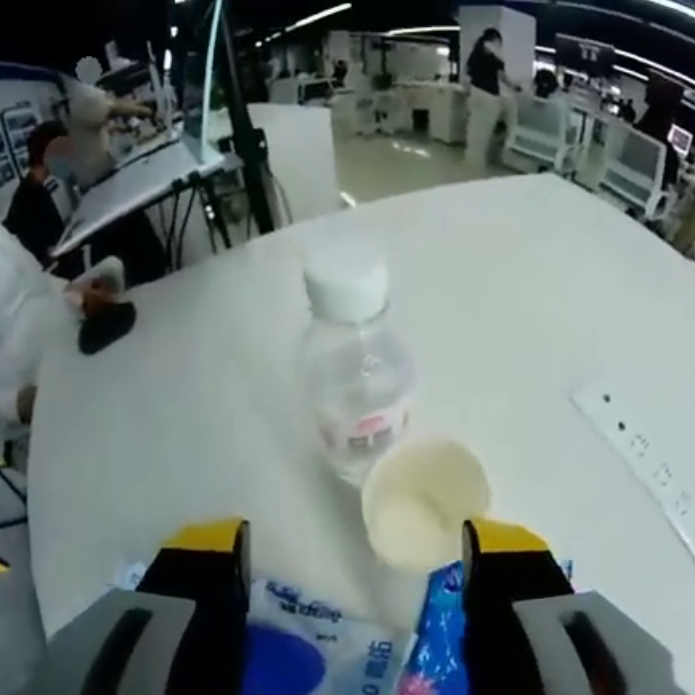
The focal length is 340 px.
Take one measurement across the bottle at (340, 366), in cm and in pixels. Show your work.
True size ≈ 5.0 cm
Opposite edges: (305, 376), (406, 349)
Size in pixels = sqrt((406 - 305)^2 + (376 - 349)^2) = 105 px
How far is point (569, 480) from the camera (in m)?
0.228
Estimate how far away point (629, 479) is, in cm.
21.5
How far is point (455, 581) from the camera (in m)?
0.189
